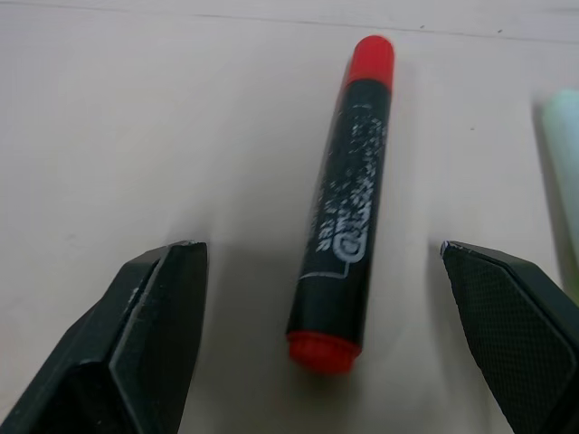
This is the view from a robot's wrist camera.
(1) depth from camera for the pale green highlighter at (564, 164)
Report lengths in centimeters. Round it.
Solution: It's roughly 12 cm from the lens.
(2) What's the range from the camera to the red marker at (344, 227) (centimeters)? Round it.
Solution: About 9 cm from the camera.
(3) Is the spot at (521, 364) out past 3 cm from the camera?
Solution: Yes.
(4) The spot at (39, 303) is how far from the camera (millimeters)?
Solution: The spot at (39, 303) sits about 95 mm away.
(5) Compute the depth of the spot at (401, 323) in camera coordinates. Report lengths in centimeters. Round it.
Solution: That's 9 cm.
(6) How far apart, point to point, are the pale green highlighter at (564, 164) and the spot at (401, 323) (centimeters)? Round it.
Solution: Looks like 9 cm.
